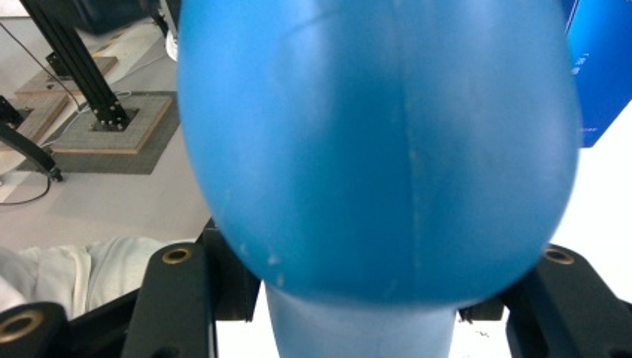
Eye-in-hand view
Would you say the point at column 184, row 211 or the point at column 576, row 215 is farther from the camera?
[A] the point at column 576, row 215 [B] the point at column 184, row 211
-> [B] the point at column 184, row 211
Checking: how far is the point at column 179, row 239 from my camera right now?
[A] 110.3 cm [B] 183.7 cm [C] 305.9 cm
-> [A] 110.3 cm
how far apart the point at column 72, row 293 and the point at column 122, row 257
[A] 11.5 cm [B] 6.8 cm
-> [B] 6.8 cm
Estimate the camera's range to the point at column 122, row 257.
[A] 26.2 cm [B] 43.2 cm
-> [B] 43.2 cm
